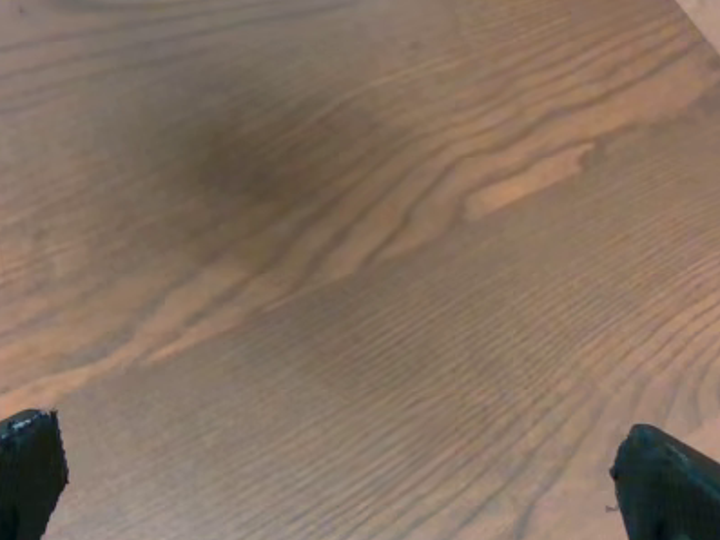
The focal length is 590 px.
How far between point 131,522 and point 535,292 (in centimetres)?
27.5

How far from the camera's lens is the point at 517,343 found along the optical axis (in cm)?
37.5

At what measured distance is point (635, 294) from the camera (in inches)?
15.78

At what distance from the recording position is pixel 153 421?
324mm

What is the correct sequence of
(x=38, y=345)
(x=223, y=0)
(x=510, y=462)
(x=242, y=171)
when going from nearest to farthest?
(x=38, y=345) → (x=510, y=462) → (x=242, y=171) → (x=223, y=0)

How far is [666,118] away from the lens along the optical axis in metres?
0.45

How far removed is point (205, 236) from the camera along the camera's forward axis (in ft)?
1.19

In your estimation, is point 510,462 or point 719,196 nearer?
point 510,462

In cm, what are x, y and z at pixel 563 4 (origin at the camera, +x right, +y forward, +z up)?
(16.5, 47.6, 21.6)

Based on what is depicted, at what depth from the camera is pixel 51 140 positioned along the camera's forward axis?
366mm

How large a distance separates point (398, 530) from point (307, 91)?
0.939 feet

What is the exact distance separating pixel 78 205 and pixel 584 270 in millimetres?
330

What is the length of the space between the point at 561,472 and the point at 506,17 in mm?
336

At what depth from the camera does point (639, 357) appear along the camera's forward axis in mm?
386

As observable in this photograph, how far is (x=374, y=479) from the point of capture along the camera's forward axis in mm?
335

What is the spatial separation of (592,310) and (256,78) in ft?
0.91

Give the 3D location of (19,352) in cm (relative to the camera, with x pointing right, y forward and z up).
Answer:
(-19.2, 32.3, -4.6)

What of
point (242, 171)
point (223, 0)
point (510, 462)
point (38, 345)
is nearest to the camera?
point (38, 345)

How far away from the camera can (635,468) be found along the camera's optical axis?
0.306ft

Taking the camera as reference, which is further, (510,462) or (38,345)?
(510,462)

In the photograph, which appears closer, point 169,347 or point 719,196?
point 169,347

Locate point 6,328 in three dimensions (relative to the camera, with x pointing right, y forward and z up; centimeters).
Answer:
(-20.1, 32.6, -3.4)

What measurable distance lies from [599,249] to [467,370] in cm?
13.1
